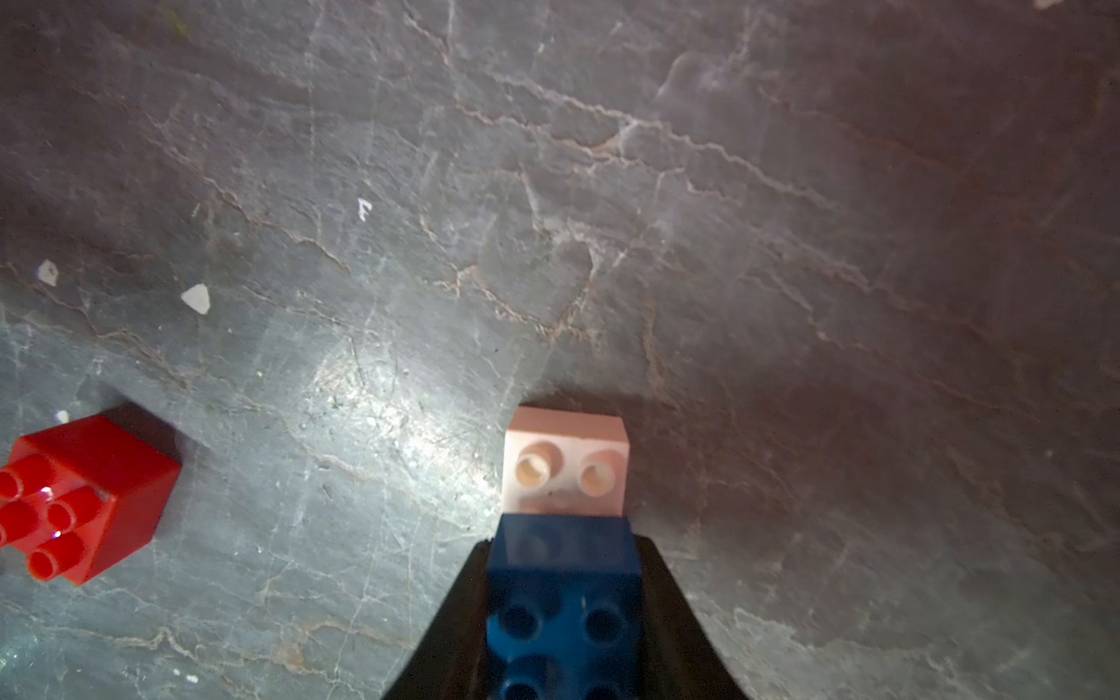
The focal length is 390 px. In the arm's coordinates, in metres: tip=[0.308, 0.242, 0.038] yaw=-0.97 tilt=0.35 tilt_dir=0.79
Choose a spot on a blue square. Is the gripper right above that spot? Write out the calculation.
Blue square: pixel (563, 606)
Spot straight below the gripper: (555, 567)
Gap right in the picture: about 0.003 m
Gap up in the picture: about 0.002 m
Picture right, in the arm's axes = (cos(yaw), sin(yaw)) = (cos(-0.97), sin(-0.97)) = (0.565, -0.825)
Picture up, in the arm's axes = (-sin(yaw), cos(yaw)) = (0.825, 0.565)
Move = gap right * picture right + gap up * picture up = 0.003 * (0.565, -0.825) + 0.002 * (0.825, 0.565) = (0.003, -0.001) m
New position = tip + move = (0.308, 0.242) + (0.003, -0.001) = (0.311, 0.241) m
Length of the move = sqrt(0.003^2 + (-0.001)^2) = 0.003 m
Lined up (within 0.02 m)? 0.003 < 0.02, so yes
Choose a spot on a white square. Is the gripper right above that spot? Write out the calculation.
White square: pixel (566, 460)
Spot straight below the gripper: (555, 567)
Gap right in the picture: about 0.002 m
Gap up in the picture: about 0.023 m
Picture right, in the arm's axes = (cos(yaw), sin(yaw)) = (cos(-0.97), sin(-0.97)) = (0.565, -0.825)
Picture up, in the arm's axes = (-sin(yaw), cos(yaw)) = (0.825, 0.565)
Move = gap right * picture right + gap up * picture up = 0.002 * (0.565, -0.825) + 0.023 * (0.825, 0.565) = (0.020, 0.011) m
New position = tip + move = (0.308, 0.242) + (0.020, 0.011) = (0.328, 0.253) m
Length of the move = sqrt(0.020^2 + 0.011^2) = 0.023 m
Lined up (within 0.02 m)? 0.023 >= 0.02, so no
